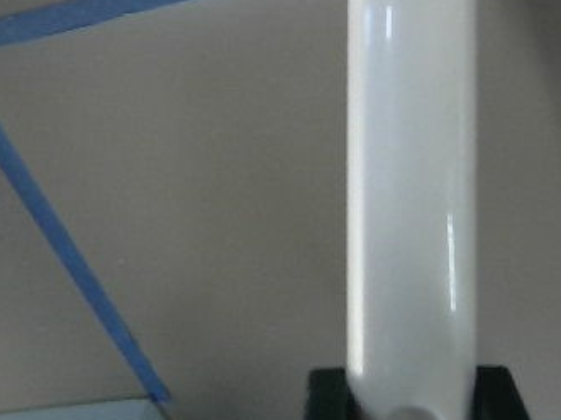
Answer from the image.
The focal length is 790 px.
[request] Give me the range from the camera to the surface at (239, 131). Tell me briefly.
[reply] About 27.2 cm.
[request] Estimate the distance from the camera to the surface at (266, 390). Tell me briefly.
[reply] About 36.4 cm.
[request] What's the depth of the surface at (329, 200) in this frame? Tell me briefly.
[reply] About 28.7 cm from the camera.
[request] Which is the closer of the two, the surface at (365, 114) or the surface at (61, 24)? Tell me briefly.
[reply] Looks like the surface at (365, 114).
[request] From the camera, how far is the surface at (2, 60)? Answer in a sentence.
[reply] It's roughly 26.7 cm from the lens.
